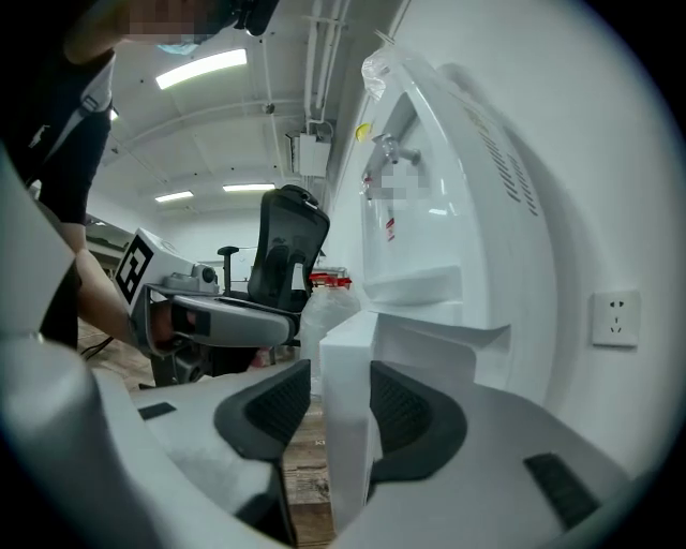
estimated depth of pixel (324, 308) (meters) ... 0.600
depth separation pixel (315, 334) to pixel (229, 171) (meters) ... 2.375
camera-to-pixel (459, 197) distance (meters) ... 0.122
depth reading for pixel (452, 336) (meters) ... 0.172
